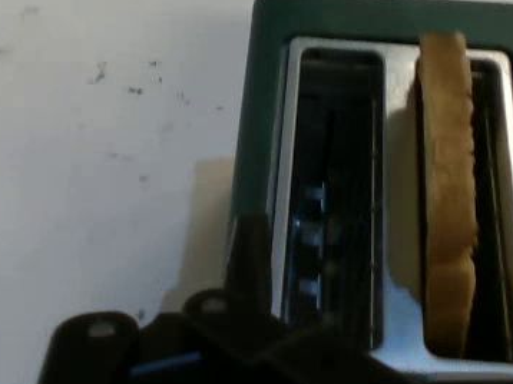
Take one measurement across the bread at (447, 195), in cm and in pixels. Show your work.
Real span ≈ 1.6 cm
Edges: (424, 196), (475, 194)
Span in pixels = sqrt((475 - 424)^2 + (196 - 194)^2) = 51 px
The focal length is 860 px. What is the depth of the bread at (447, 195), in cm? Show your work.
Depth = focal length * real span / span in pixels = 860 * 1.6 / 51 = 27.0 cm
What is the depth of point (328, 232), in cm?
40.6
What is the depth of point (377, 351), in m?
0.28
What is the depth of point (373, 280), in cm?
31.3
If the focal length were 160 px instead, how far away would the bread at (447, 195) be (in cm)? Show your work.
Depth = focal length * real span / span in pixels = 160 * 1.6 / 51 = 5.0 cm
